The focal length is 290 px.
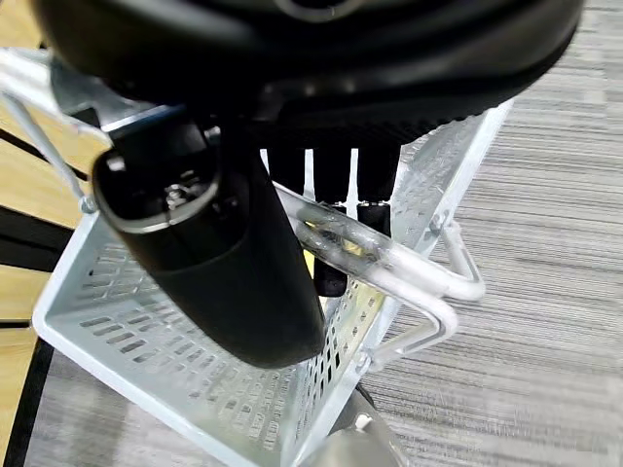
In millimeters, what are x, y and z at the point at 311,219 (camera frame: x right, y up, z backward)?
(0, 8, -105)

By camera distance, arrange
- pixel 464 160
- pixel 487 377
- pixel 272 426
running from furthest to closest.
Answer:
pixel 487 377 → pixel 272 426 → pixel 464 160

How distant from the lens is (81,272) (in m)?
0.277

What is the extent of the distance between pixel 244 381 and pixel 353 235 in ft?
0.891

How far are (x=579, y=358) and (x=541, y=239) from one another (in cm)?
22.8

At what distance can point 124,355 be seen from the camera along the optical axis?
27.7 centimetres

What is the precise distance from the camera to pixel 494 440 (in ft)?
1.709

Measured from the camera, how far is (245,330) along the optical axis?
7.9 centimetres

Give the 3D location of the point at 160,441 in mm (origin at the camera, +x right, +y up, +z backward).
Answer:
(-312, -410, -604)

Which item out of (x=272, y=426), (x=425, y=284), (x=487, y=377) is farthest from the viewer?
(x=487, y=377)

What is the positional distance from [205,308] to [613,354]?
758 millimetres

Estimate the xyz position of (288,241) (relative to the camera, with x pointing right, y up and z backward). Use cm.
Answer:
(-0.6, 0.0, -7.6)

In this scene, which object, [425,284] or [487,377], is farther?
[487,377]

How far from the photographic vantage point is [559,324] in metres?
0.555

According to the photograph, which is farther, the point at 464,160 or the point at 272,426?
the point at 272,426

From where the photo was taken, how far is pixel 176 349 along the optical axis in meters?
0.316

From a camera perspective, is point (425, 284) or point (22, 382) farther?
point (22, 382)

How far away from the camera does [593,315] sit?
1.804 ft

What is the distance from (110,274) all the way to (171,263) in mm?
300

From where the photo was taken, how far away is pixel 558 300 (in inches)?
22.27

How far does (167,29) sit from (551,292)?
0.729m

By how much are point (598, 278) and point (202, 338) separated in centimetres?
71.7

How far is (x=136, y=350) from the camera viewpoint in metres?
0.290
